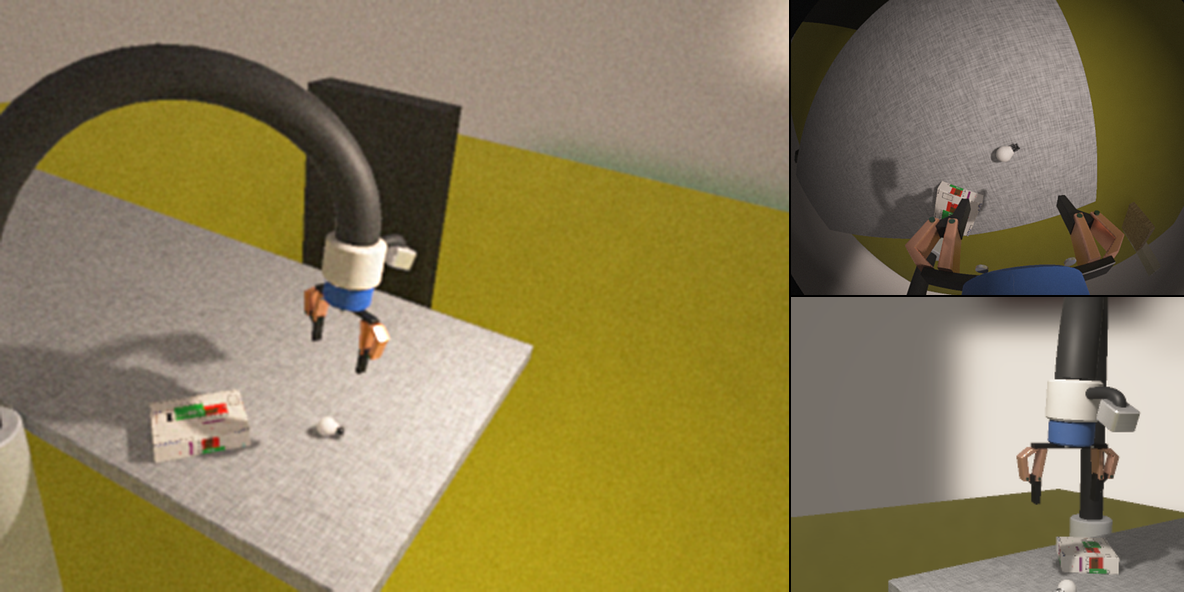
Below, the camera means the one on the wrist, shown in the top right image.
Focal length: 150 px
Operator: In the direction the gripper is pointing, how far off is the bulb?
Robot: approx. 0.105 m
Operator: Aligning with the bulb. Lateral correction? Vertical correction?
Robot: 0.003 m left, then 0.014 m up
